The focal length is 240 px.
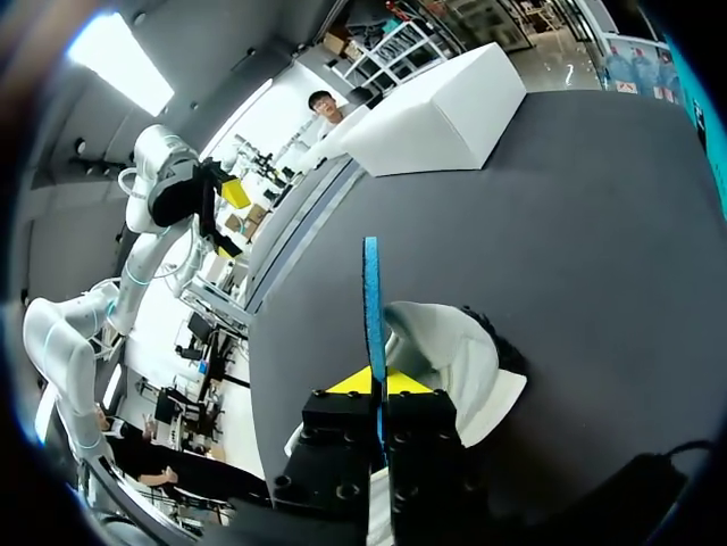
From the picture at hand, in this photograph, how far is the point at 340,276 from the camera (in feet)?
1.518

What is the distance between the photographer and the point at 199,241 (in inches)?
49.00

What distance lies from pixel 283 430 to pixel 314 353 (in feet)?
0.528

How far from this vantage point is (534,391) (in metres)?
0.146

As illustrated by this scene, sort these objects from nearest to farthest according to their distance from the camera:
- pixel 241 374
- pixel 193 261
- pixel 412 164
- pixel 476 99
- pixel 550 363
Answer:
pixel 550 363 → pixel 476 99 → pixel 412 164 → pixel 193 261 → pixel 241 374

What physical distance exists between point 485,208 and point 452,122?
5.27 inches

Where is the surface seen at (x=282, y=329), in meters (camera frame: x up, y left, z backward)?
(-0.122, 0.244, -0.550)

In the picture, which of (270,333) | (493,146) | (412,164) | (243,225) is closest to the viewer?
(493,146)

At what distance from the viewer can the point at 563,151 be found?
219mm

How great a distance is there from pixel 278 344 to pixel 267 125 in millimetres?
4543

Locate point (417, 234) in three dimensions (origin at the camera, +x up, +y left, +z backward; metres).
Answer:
(0.069, -0.056, -0.357)

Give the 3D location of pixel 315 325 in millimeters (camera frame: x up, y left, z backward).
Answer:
(-87, 124, -437)

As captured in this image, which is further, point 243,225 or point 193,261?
point 243,225

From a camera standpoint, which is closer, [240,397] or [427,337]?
[427,337]

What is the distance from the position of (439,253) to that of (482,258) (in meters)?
0.066

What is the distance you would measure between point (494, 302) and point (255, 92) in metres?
5.053

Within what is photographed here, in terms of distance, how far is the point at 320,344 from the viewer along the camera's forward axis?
392mm

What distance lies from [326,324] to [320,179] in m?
1.128

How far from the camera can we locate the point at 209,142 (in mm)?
2965

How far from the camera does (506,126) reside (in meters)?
0.327

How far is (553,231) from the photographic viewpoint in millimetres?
197

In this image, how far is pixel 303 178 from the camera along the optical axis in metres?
2.004

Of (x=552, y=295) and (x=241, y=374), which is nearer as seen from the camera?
(x=552, y=295)
